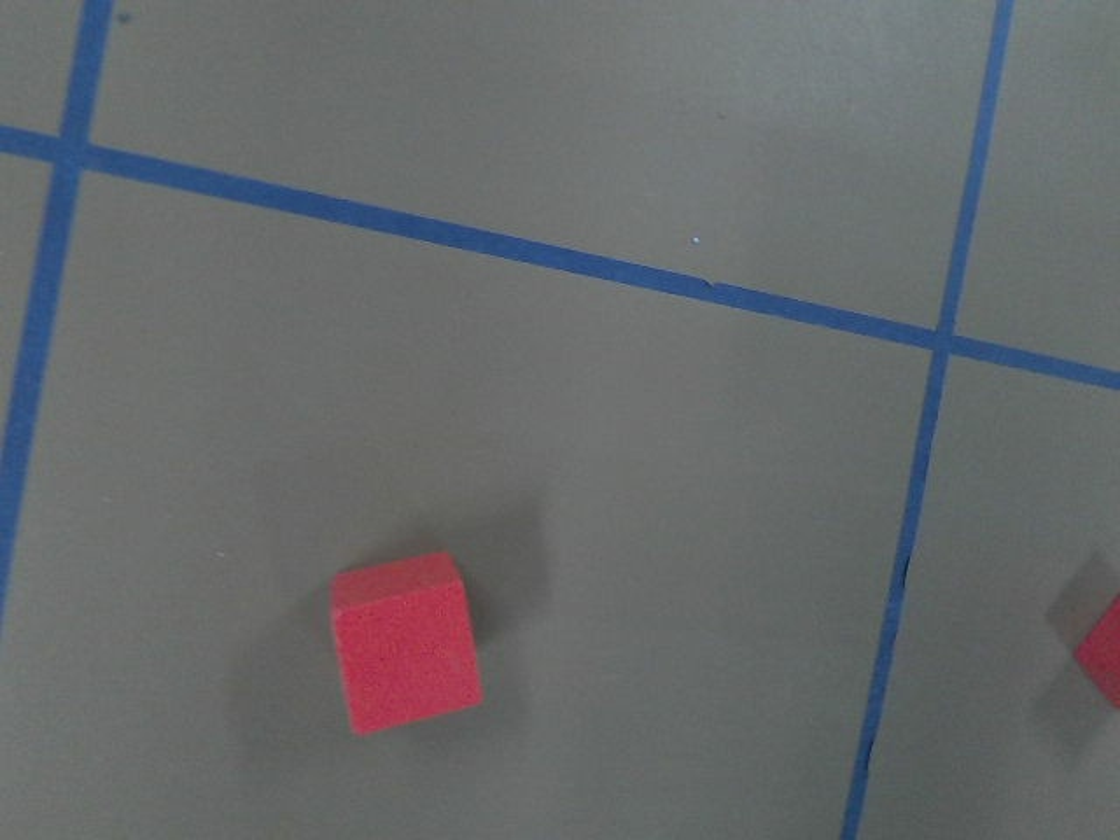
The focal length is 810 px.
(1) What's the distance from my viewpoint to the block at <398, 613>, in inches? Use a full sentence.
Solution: The depth of the block at <398, 613> is 11.7 inches.
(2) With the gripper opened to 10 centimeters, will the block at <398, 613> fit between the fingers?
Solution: yes
